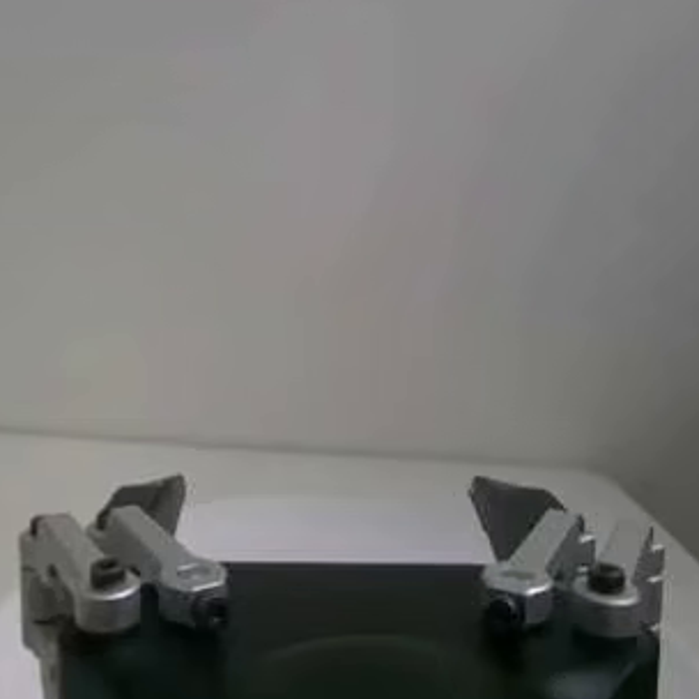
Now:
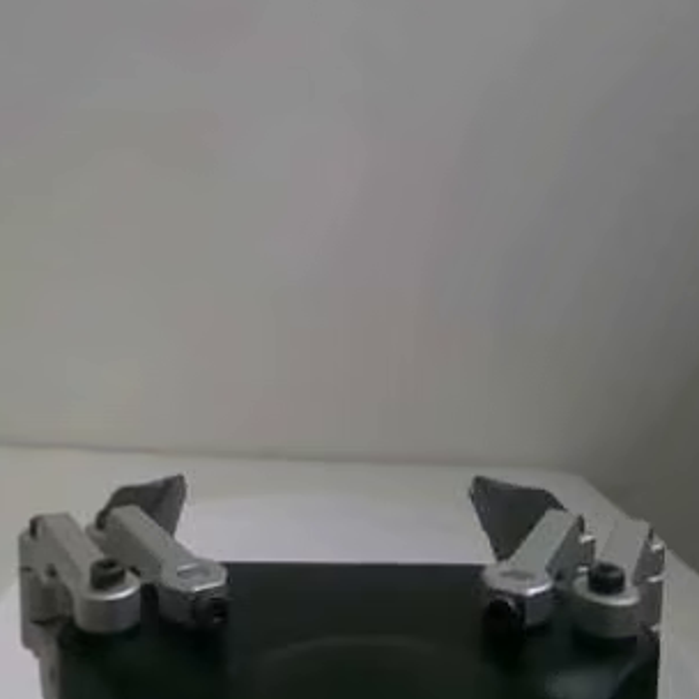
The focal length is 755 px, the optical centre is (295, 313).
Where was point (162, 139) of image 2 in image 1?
[180, 126]
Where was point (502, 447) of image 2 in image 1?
[526, 447]
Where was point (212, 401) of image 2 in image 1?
[229, 395]
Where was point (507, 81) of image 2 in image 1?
[539, 68]
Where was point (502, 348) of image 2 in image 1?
[528, 346]
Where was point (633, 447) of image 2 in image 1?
[663, 450]
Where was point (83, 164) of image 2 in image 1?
[100, 152]
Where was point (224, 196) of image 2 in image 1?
[243, 186]
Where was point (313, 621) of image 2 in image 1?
on the gripper
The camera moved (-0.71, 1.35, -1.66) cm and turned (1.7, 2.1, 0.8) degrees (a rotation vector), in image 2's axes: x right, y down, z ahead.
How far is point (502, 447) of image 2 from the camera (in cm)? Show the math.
Match in image 1: (526, 447)
Lens distortion: small
With the camera's turn undone = (526, 447) rotated by (-1.7, -2.1, -0.8) degrees = (499, 466)
Disparity in y = 466 − 447 = 19 px
Pixels from centre = 466 − 313 = 153 px
Depth = (focal length × move down − pixels from centre × move ahead) ÷ disparity = (755 × 1.35 − 153 × (-1.66)) ÷ 19 = (1019.25 − (-253.98)) ÷ 19 = 1273.23 ÷ 19 = 67.0 cm
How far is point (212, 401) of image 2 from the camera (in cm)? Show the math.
Match in image 1: (229, 395)
Lens distortion: small
With the camera's turn undone = (229, 395) rotated by (-1.7, -2.1, -0.8) degrees = (202, 419)
Disparity in y = 419 − 401 = 18 px
Pixels from centre = 419 − 313 = 106 px
Depth = (focal length × move down − pixels from centre × move ahead) ÷ disparity = (755 × 1.35 − 106 × (-1.66)) ÷ 18 = (1019.25 − (-175.96)) ÷ 18 = 1195.21 ÷ 18 = 66.4 cm
